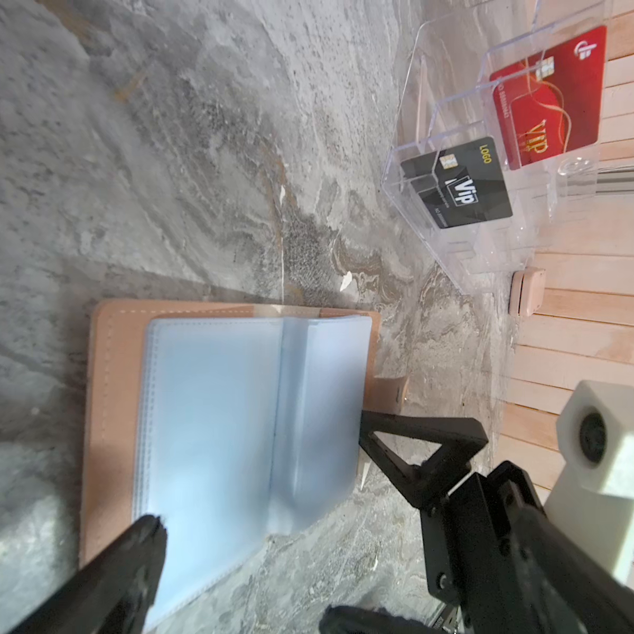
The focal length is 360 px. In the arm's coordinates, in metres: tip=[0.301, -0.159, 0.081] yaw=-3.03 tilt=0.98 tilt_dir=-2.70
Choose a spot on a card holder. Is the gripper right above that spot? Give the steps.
Card holder: at (222, 417)
Where the gripper would land: (212, 458)
Error right in the image ≈ 0.005 m
Error up in the image ≈ 0.012 m
Image right, in the arm's axes = (cos(yaw), sin(yaw)) = (cos(-3.03), sin(-3.03)) = (-0.994, -0.111)
Image up, in the arm's axes = (-sin(yaw), cos(yaw)) = (0.111, -0.994)
Move = error right × image right + error up × image up = 0.005 × (-0.994, -0.111) + 0.012 × (0.111, -0.994) = (-0.004, -0.012) m
New position = tip + move = (0.301, -0.159) + (-0.004, -0.012) = (0.297, -0.171) m
Length of the move = √((-0.004)² + (-0.012)²) = 0.013 m
Lined up (within 0.02 m)? 0.013 < 0.02, so yes
